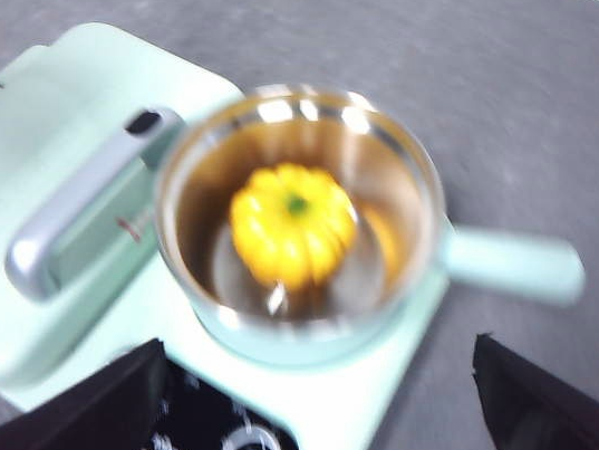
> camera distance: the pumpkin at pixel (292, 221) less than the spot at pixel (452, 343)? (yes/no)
yes
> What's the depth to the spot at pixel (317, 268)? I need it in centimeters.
29.5
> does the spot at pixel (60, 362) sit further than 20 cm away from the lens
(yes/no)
yes
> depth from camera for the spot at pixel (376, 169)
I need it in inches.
11.8
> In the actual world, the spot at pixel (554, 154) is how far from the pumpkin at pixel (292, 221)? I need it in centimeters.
29.0
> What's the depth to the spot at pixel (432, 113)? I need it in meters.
0.479
